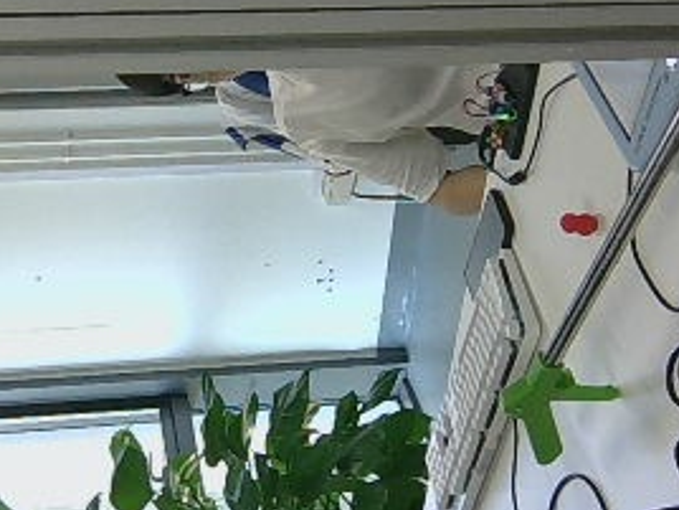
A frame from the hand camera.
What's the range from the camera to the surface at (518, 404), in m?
roughly 1.145 m
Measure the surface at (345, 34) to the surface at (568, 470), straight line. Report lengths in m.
roughly 0.841 m
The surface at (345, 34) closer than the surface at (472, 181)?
yes
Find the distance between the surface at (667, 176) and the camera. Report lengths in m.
roughly 1.043 m
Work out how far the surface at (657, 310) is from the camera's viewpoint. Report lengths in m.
roughly 1.078 m
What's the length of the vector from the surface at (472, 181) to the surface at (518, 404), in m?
roughly 0.629 m
